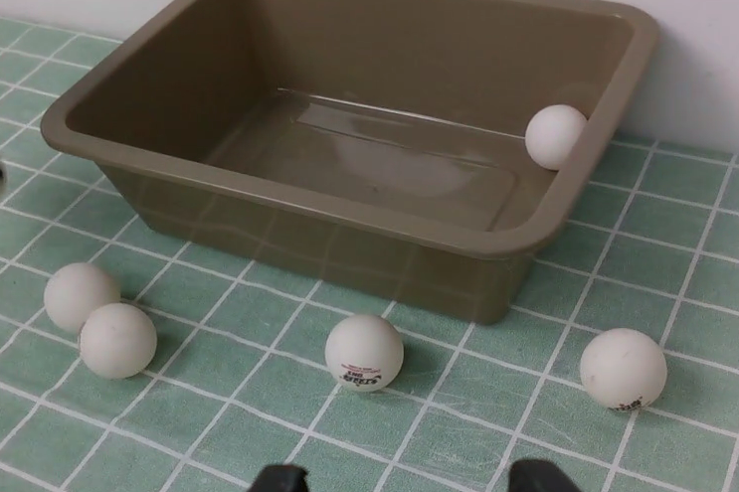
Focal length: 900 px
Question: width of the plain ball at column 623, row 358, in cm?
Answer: 4.0 cm or so.

